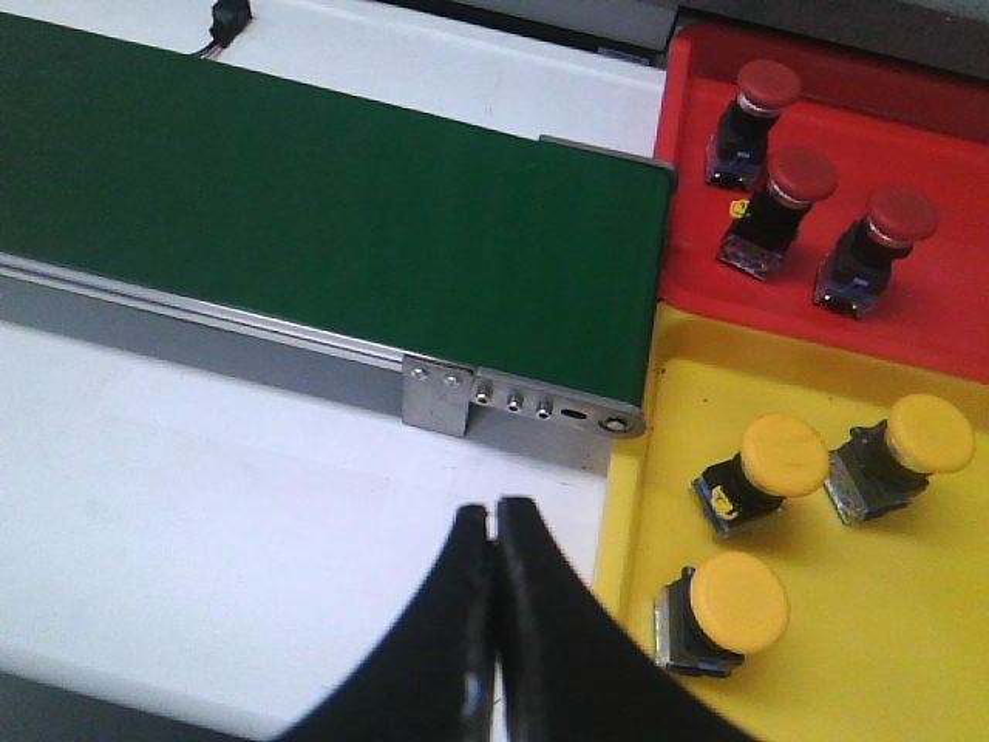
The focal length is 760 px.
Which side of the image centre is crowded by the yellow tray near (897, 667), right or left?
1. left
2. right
2. right
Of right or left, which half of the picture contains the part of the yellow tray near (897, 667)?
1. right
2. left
1. right
